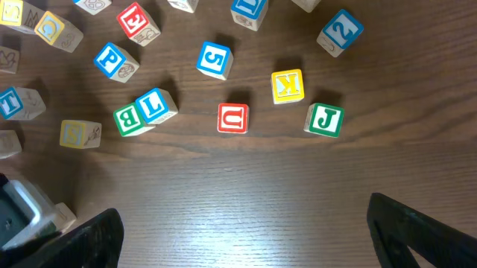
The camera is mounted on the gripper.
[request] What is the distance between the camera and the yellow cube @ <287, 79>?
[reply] Close to 9.6 inches.
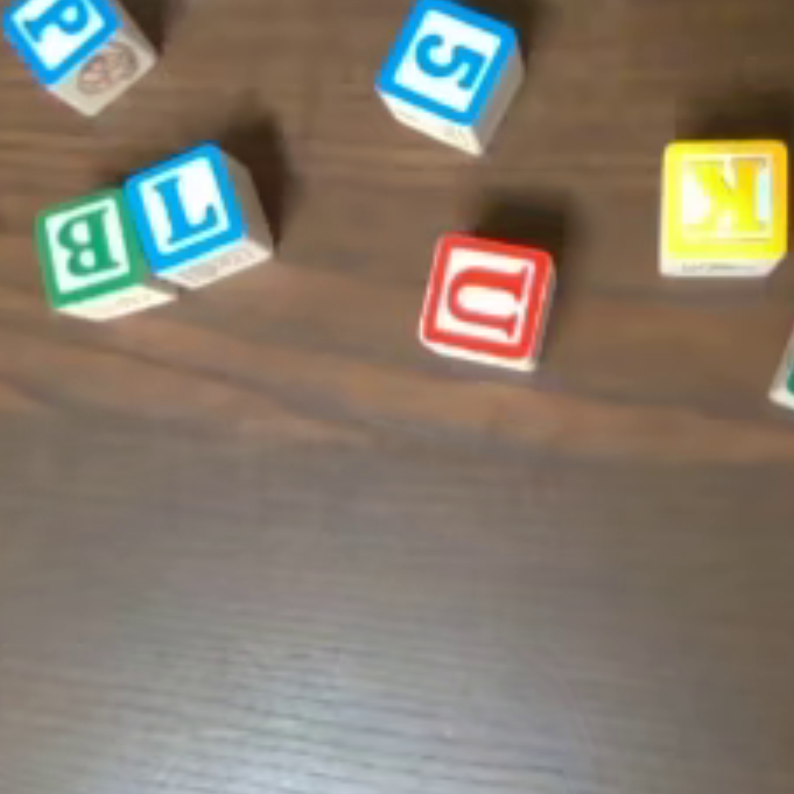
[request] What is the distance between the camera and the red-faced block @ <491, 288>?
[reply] Close to 11.8 inches.
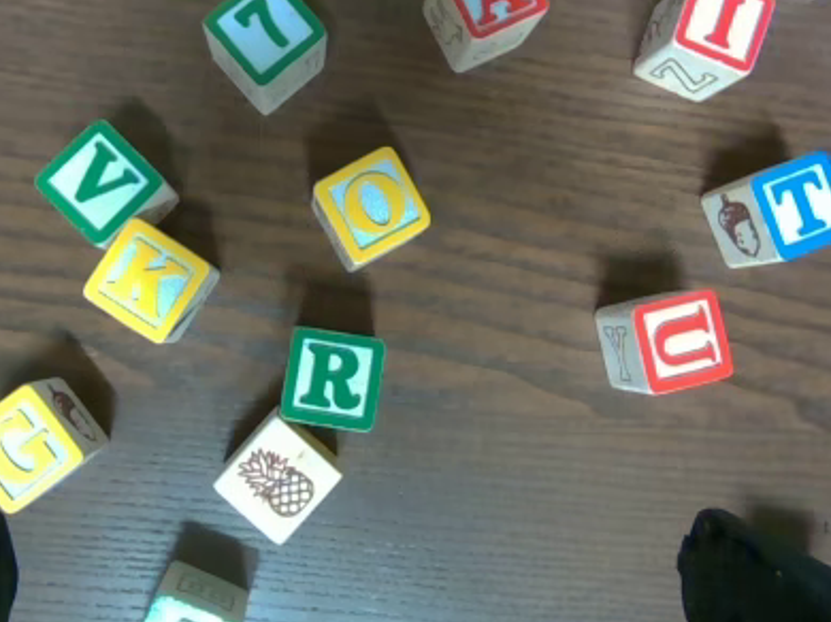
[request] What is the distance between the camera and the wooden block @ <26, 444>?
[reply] Close to 8.4 inches.
